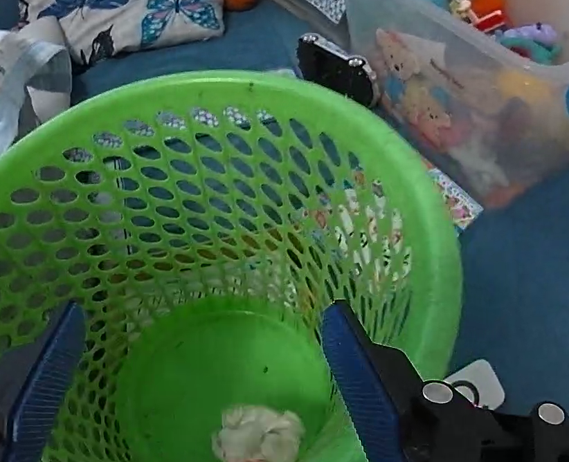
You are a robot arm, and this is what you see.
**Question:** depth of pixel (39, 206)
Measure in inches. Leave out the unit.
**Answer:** 9.8

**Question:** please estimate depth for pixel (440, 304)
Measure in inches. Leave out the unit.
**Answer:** 6.0

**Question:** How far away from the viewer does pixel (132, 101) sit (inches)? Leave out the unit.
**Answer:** 10.3

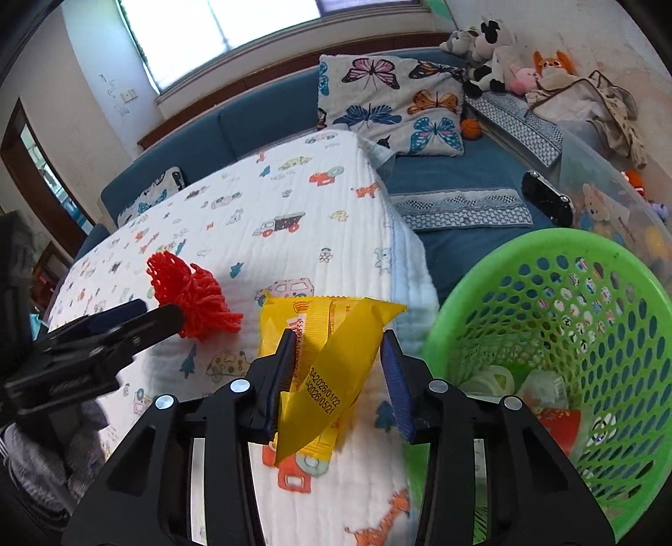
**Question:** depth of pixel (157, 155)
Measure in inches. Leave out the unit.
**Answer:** 40.1

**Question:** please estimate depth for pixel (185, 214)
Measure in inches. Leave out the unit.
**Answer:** 14.1

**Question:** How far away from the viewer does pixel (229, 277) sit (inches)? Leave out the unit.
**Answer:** 9.2

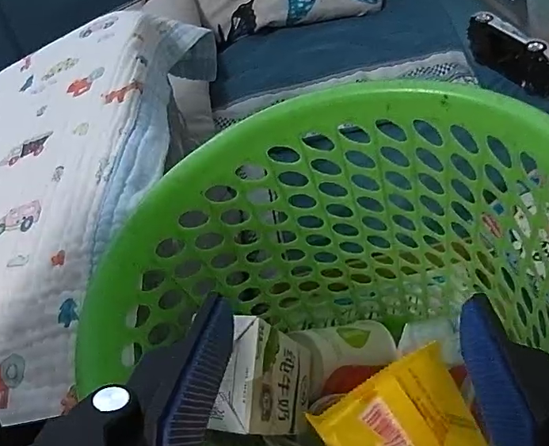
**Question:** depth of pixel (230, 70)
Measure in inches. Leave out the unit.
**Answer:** 37.2

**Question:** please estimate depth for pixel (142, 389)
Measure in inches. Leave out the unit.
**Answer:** 3.5

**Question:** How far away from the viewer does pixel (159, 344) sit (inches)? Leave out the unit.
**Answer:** 10.2

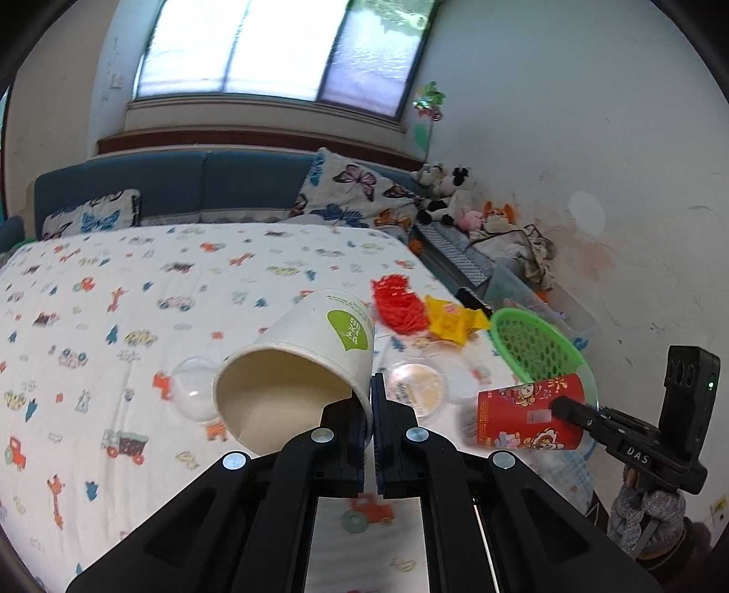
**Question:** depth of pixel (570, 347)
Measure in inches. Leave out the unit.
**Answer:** 19.4

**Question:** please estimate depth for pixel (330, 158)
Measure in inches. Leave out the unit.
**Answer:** 44.6

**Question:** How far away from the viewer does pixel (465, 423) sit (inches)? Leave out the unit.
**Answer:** 11.3

